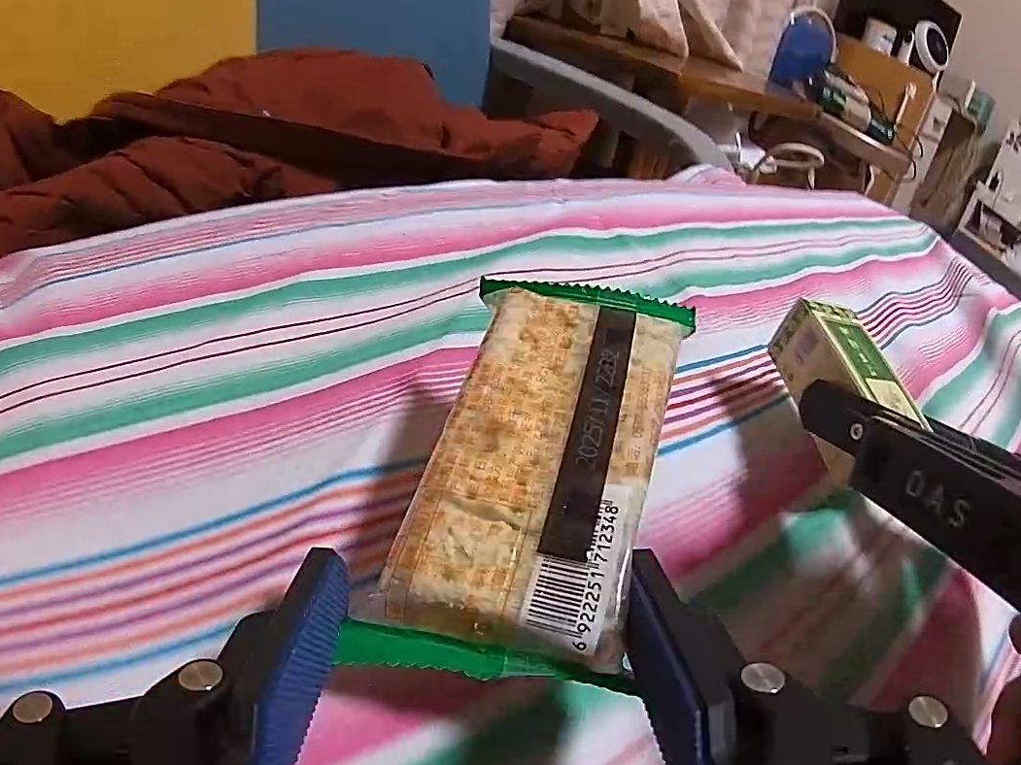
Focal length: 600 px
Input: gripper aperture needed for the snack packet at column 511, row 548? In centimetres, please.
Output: 4.4 cm
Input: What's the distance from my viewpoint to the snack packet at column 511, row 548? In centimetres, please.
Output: 10.7 cm
